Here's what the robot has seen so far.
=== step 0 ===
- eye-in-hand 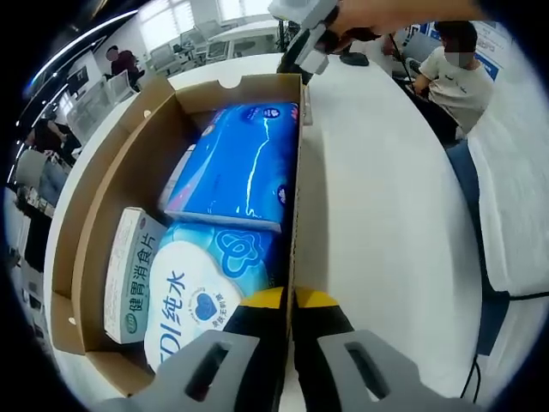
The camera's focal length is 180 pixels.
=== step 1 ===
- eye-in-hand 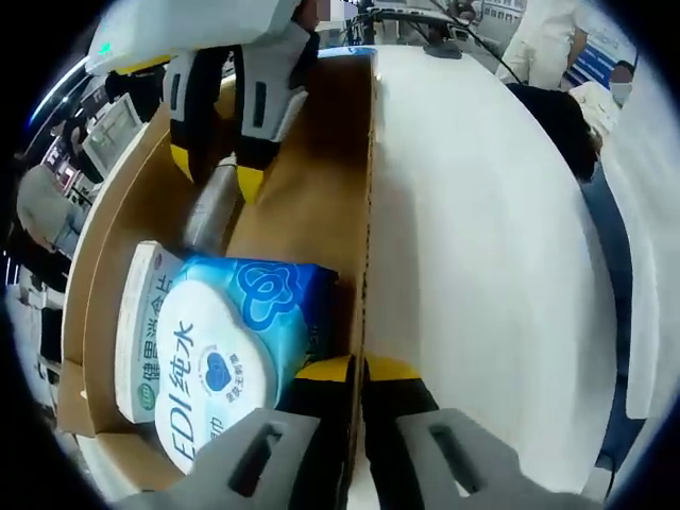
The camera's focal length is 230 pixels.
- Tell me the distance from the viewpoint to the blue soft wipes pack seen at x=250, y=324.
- 0.084 m.
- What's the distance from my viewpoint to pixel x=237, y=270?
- 0.098 m.
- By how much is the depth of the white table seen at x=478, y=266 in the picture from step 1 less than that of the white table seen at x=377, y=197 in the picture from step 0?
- 0.038 m.
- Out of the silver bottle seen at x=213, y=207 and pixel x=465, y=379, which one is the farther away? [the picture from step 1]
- The silver bottle seen at x=213, y=207.
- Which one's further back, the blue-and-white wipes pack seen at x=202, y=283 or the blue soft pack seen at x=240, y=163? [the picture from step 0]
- The blue soft pack.
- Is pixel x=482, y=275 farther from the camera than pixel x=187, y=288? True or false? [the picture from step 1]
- True.
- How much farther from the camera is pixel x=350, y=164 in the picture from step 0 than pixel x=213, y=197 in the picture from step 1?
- 0.048 m.
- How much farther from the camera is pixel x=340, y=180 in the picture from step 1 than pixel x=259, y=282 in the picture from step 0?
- 0.078 m.
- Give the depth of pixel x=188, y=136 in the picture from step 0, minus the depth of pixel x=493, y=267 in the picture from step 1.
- 0.051 m.
